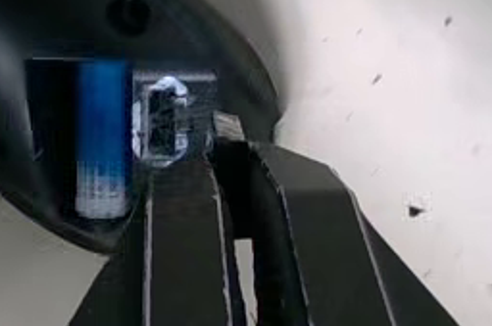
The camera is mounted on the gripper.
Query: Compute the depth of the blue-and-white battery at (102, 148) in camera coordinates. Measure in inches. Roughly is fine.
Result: 6 in.
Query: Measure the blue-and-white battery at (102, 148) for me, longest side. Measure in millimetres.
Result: 32 mm.
